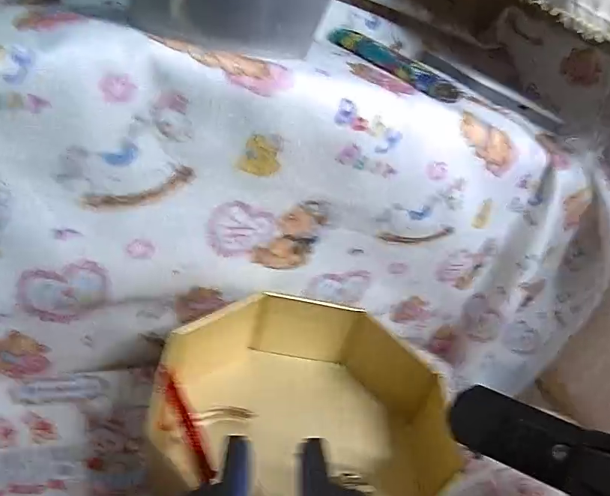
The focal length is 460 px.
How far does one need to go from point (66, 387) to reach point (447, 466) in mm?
166

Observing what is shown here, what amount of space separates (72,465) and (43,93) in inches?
5.39

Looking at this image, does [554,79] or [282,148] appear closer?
[282,148]

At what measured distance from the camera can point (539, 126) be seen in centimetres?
26.4

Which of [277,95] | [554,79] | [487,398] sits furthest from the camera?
[554,79]

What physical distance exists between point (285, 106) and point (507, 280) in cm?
18.9

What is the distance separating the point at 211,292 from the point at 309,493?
12.1cm

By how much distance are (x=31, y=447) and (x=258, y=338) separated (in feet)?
0.395

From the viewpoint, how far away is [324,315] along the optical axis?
0.219m

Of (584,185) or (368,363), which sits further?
(584,185)

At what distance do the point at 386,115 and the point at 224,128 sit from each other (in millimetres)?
62

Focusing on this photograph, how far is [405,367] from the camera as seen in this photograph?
0.673ft

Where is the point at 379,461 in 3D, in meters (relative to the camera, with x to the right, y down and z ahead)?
(0.036, 0.096, 0.192)

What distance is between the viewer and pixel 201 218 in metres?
0.171

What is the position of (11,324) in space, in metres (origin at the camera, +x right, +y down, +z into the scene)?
(-0.116, 0.026, 0.155)

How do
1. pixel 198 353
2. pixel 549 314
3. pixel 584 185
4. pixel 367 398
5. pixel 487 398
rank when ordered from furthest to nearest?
pixel 549 314 > pixel 584 185 > pixel 367 398 > pixel 198 353 > pixel 487 398

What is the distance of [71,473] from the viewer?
146mm

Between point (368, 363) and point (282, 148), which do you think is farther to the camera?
point (368, 363)

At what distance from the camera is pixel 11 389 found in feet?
0.536

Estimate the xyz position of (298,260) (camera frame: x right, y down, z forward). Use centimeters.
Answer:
(-0.3, 0.6, 20.9)

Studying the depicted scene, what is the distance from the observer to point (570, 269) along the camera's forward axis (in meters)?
0.329

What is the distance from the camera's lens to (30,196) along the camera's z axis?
0.432 feet

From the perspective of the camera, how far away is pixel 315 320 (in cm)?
22.0
